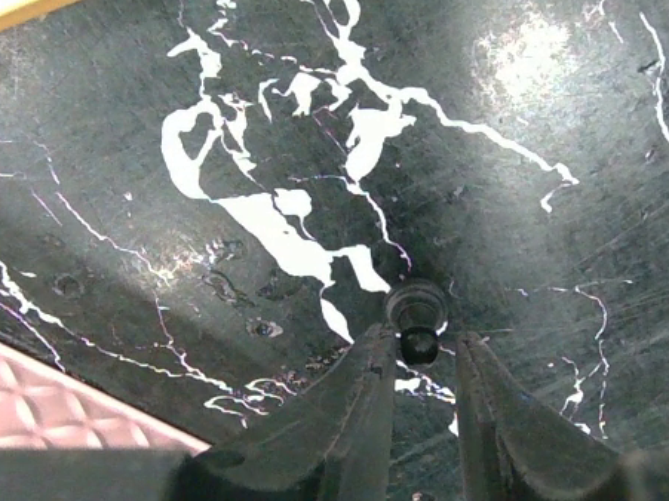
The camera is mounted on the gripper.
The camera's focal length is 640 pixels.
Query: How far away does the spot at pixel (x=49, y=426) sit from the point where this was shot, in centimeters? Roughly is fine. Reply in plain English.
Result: The estimated depth of the spot at pixel (x=49, y=426) from the camera is 16 cm.
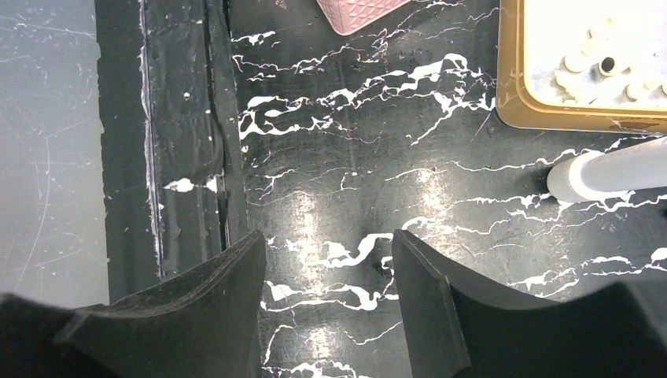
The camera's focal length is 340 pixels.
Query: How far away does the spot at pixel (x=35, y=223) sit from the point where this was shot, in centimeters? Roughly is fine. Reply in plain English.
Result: The estimated depth of the spot at pixel (x=35, y=223) from the camera is 35 cm.
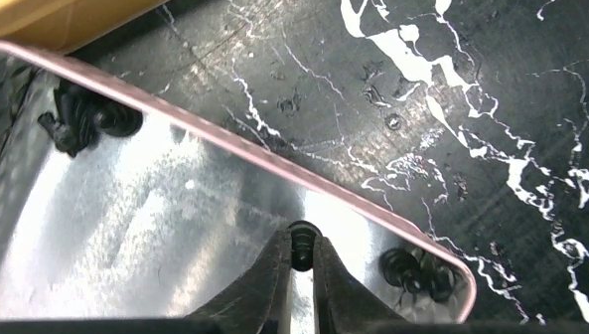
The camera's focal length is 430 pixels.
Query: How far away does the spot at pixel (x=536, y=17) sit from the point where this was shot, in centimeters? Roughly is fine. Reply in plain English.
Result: The estimated depth of the spot at pixel (x=536, y=17) from the camera is 18 cm.
